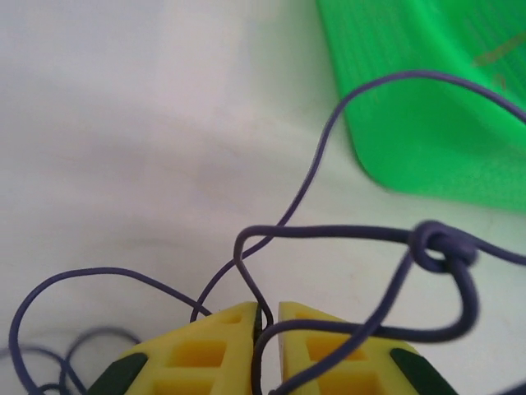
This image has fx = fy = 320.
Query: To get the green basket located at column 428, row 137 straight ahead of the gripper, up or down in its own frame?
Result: Go up.
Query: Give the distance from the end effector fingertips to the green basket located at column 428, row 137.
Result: Close to 11.9 centimetres.
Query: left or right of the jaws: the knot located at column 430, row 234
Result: Right!
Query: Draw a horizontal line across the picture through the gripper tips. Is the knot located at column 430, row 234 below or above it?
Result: The knot located at column 430, row 234 appears above the gripper tips in the picture.
